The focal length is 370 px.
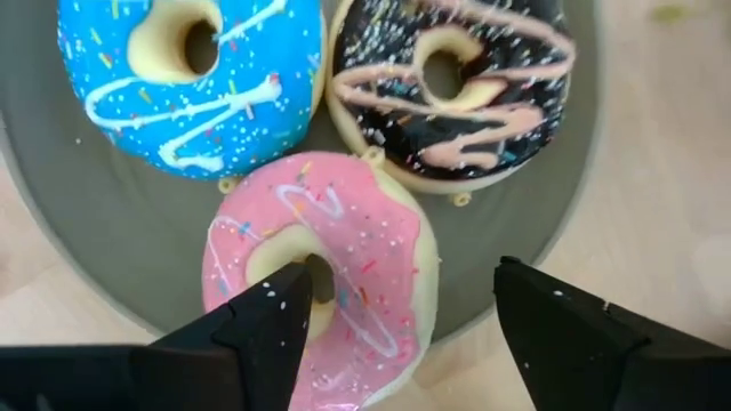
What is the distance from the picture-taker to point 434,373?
17.1 centimetres

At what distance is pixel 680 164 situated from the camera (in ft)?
0.53

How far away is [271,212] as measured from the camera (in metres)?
0.11

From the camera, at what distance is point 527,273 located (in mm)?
92

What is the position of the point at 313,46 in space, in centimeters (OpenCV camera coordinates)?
(-1.5, -4.7, 10.7)

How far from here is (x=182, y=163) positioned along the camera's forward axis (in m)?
0.11

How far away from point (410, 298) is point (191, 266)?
0.295 feet

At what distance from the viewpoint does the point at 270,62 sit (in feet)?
0.34

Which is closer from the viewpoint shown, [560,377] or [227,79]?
[560,377]

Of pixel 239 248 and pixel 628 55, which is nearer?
pixel 239 248

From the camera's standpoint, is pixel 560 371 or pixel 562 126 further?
pixel 562 126

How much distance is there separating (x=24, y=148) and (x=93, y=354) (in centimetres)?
13.3

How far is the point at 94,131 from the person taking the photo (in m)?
0.13

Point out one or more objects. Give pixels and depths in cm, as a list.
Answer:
- grey plate (91,251): 13.4 cm

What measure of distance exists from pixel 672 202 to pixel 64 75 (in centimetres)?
24.7

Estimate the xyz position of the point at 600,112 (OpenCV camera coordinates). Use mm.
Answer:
(94, -38, 147)

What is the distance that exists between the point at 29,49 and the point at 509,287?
0.17m

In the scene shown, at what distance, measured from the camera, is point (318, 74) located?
11.1cm
